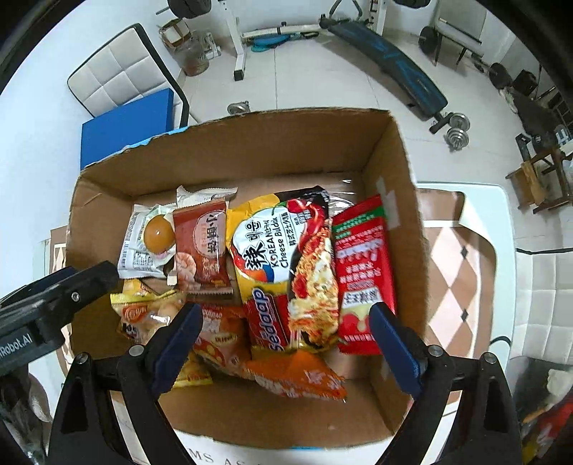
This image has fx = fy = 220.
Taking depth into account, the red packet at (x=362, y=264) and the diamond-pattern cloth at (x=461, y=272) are 18 cm apart.
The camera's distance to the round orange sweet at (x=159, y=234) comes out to 23 cm.
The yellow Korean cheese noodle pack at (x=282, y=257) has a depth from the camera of 22 cm.
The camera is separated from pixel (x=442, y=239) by 25 cm.
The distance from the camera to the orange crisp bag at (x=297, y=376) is 17 cm.
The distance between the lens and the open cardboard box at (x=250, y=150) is 21 cm.
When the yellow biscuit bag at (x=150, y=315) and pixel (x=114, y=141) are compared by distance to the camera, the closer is the yellow biscuit bag at (x=150, y=315).
